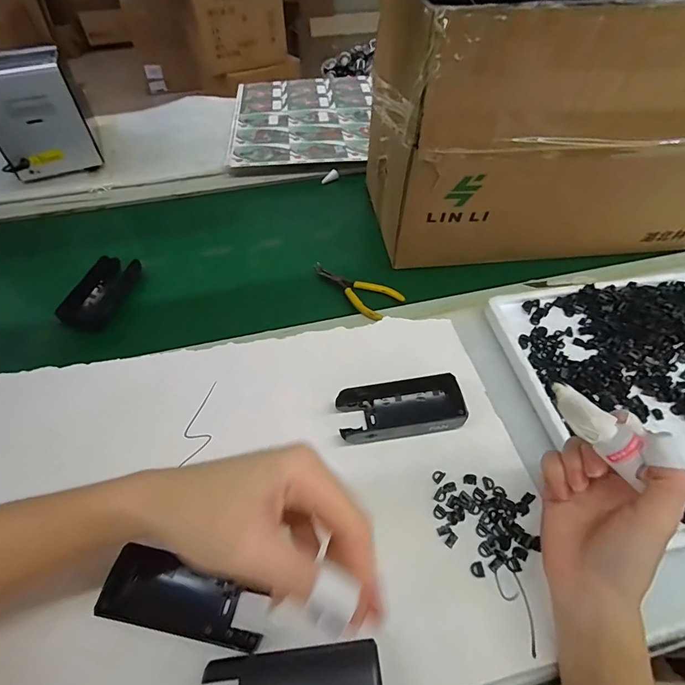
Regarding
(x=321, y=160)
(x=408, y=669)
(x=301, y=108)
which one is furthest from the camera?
(x=301, y=108)

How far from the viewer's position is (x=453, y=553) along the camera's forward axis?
299mm

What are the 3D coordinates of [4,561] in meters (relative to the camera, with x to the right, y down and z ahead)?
(-0.170, 0.110, 0.197)

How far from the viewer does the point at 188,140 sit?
67.1cm

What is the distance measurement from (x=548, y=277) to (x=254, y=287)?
36.0 cm

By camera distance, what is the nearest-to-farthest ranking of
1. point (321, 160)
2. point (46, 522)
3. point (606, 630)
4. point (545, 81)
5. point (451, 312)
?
point (46, 522)
point (606, 630)
point (545, 81)
point (451, 312)
point (321, 160)

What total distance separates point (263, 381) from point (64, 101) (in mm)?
526

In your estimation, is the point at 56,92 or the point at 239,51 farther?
the point at 239,51

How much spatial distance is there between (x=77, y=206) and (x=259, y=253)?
311 mm

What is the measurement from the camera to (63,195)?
60.0 centimetres

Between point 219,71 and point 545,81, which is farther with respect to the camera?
point 219,71

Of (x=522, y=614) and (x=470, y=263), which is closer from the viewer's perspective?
(x=522, y=614)

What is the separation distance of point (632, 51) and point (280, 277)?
0.39m

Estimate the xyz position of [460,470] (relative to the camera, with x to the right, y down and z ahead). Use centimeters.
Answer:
(9.8, 10.6, 33.2)

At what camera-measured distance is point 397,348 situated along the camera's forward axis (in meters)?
0.41

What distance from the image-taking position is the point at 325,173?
63.1cm

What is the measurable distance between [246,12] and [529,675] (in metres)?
2.18

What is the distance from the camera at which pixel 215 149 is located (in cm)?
66.4

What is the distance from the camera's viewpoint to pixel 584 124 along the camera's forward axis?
0.37 m

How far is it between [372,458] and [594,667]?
184 millimetres

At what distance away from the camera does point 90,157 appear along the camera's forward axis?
0.62 m

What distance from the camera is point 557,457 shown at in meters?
0.28

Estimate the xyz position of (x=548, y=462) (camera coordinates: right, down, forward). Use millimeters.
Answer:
(144, 84, 281)
